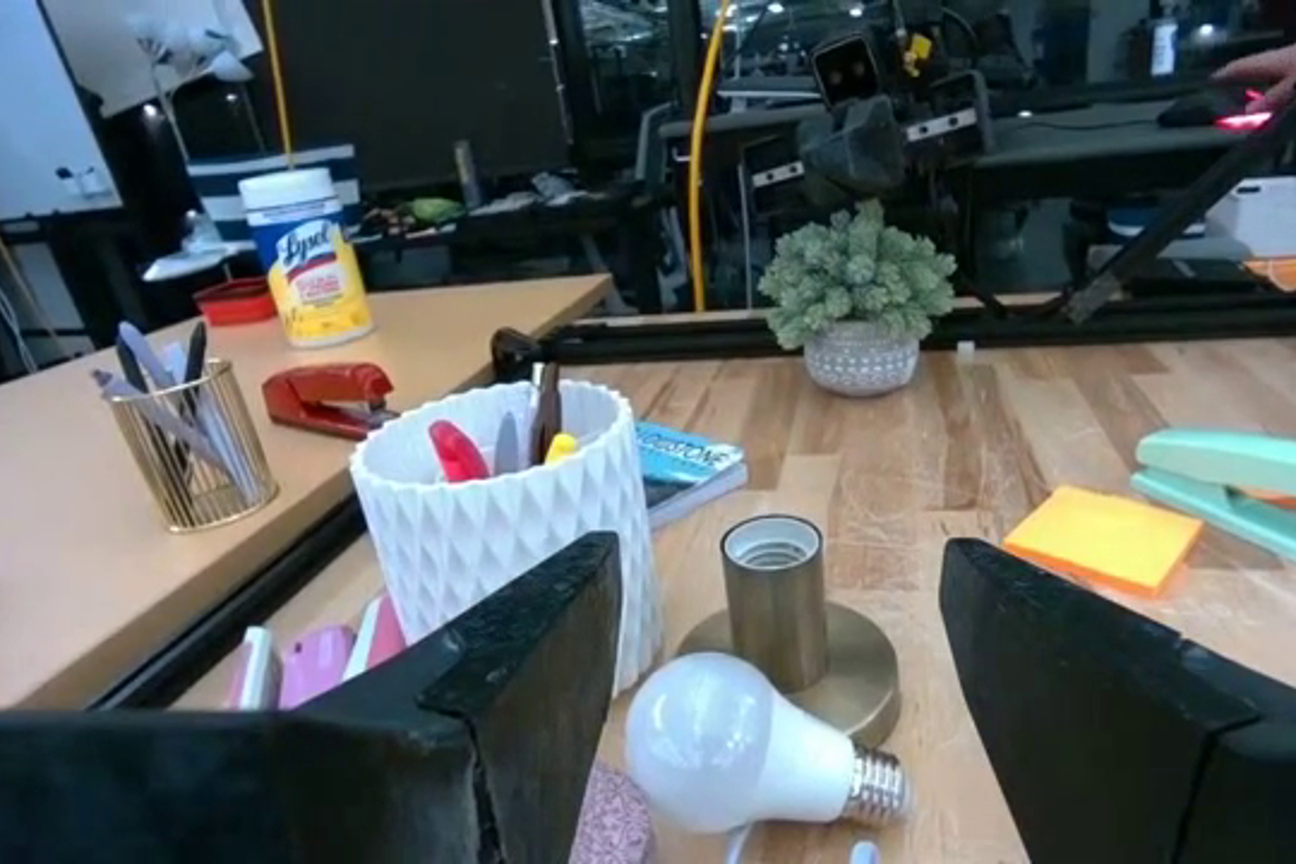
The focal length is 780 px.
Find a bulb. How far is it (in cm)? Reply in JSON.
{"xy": [740, 759], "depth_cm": 23.9}
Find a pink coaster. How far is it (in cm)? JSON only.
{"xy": [610, 807], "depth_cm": 24.3}
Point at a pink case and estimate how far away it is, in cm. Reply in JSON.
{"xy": [318, 656], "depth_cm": 35.4}
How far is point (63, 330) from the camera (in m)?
4.340
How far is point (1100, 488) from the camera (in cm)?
45.7
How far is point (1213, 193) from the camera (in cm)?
61.1
